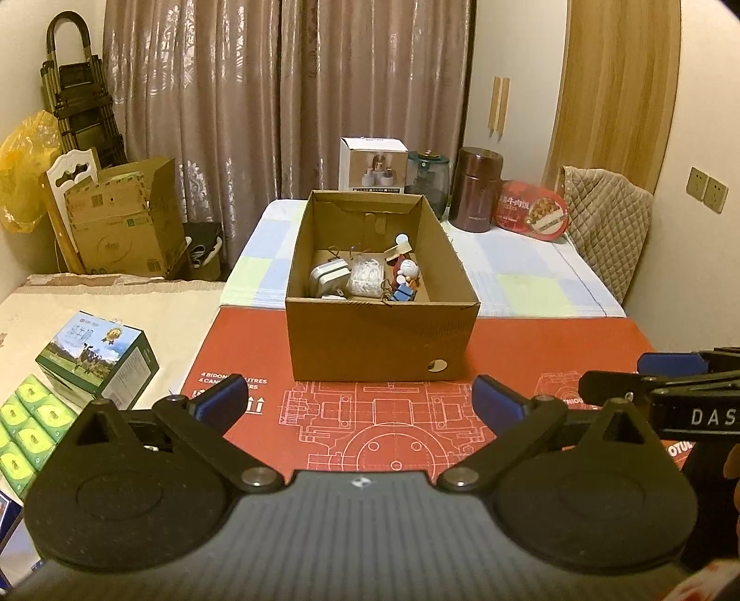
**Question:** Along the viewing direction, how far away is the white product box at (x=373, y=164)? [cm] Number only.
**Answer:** 71.8

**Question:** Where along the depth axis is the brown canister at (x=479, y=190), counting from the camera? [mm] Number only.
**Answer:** 753

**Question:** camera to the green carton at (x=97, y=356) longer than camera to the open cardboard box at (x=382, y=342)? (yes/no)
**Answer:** Yes

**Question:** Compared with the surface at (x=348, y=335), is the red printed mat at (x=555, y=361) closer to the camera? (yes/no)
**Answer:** No

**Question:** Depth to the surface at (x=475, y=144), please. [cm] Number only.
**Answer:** 137.1

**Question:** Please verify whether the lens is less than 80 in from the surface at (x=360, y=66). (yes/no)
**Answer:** Yes

